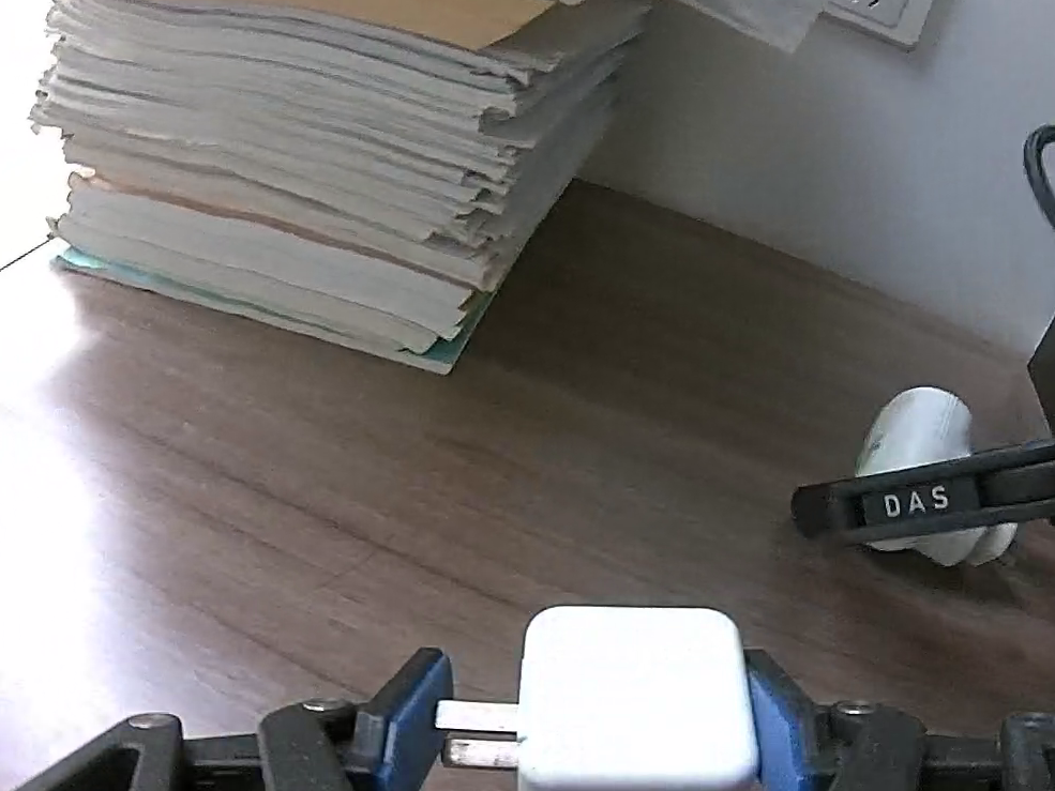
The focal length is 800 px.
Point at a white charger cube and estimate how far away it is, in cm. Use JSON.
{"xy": [636, 703], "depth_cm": 13.0}
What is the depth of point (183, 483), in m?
0.240
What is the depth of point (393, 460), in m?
0.275
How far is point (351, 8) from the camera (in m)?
0.219
